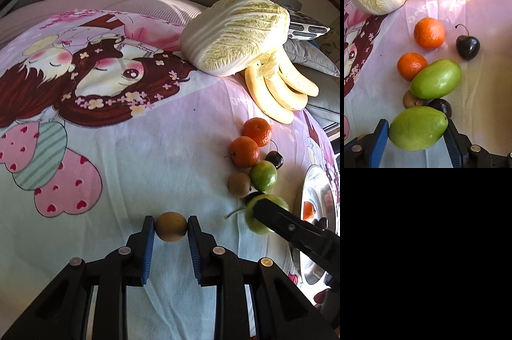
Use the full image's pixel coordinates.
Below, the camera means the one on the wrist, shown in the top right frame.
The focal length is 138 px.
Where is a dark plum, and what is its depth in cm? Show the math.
Location: (441, 106)
Edges: (432, 100), (452, 113)
Apparent size = sqrt((452 - 432)^2 + (113 - 100)^2) = 24 px
Physical size ≈ 2.4 cm
Depth = focal length * physical size / apparent size = 138 * 2.4 / 24 = 13.8 cm
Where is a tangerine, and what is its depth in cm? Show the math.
Location: (411, 66)
Edges: (399, 74), (420, 55)
Apparent size = sqrt((420 - 399)^2 + (74 - 55)^2) = 28 px
Physical size ≈ 3.3 cm
Depth = focal length * physical size / apparent size = 138 * 3.3 / 28 = 16.3 cm
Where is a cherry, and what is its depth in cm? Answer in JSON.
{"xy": [467, 46], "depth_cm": 13.3}
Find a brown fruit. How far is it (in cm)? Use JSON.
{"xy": [411, 100], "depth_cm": 14.7}
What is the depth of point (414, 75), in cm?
15.0
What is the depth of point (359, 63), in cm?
24.1
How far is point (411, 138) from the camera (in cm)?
10.4
